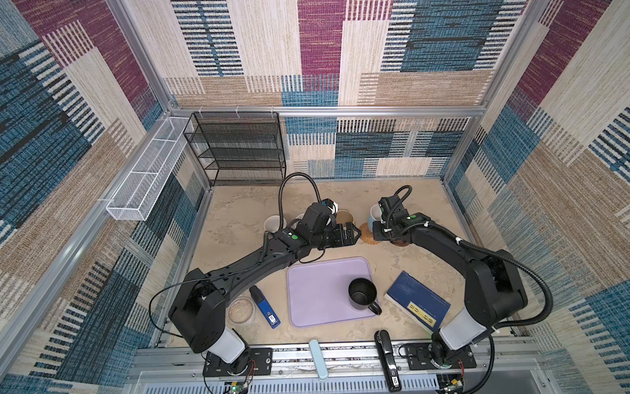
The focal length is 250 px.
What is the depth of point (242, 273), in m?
0.485
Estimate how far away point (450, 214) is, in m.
1.091
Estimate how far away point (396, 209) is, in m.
0.722
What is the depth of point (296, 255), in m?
0.594
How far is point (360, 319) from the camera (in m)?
0.823
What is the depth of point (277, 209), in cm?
69.5
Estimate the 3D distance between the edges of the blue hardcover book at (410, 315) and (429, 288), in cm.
12.6
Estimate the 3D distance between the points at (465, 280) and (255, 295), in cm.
64.6
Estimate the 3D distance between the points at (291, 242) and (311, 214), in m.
0.088
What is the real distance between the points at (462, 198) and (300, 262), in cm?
86.5
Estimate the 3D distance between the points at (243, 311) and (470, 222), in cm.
99.2
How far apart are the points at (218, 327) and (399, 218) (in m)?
0.499
